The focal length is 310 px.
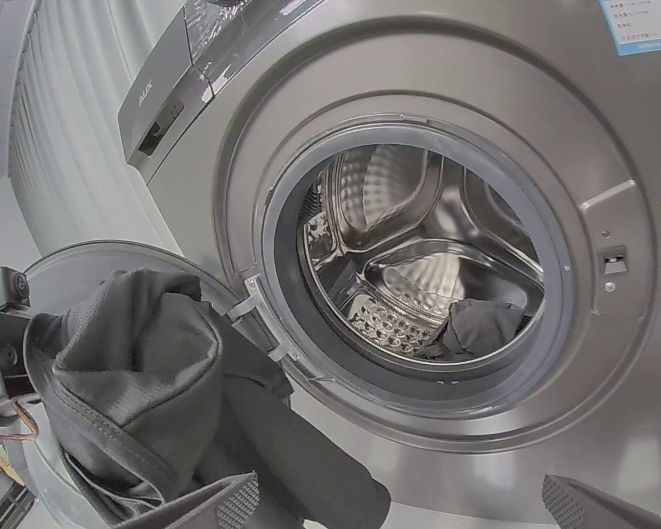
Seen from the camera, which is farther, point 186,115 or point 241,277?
point 241,277

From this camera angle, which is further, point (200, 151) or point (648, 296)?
point (200, 151)

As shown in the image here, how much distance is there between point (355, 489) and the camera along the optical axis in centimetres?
18.4

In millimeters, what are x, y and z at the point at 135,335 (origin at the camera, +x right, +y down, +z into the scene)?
(-105, 33, 150)

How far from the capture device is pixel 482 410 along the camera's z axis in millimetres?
282

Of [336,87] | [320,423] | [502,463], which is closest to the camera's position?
[336,87]

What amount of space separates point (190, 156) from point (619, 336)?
18.30 inches

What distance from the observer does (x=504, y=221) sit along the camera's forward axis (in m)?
0.46

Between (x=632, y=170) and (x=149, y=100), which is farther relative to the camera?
(x=149, y=100)

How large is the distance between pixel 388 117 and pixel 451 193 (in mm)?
312

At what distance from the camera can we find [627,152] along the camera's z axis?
0.14 metres

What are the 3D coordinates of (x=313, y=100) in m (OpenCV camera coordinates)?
(-0.018, -0.139, 0.255)

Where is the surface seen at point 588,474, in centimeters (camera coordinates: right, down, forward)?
(30.2, 24.3, 22.6)

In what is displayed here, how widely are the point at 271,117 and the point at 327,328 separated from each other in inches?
10.42

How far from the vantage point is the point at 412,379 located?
15.15 inches

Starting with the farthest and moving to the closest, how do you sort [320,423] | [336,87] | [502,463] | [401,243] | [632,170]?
[401,243], [320,423], [502,463], [336,87], [632,170]

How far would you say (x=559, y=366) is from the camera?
21.7 cm

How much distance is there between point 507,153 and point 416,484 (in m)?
0.50

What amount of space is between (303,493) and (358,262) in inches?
20.50

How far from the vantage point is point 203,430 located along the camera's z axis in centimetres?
13.6

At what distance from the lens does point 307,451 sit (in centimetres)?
19.1

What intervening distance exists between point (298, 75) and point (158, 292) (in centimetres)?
20.1

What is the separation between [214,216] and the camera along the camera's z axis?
0.37 meters
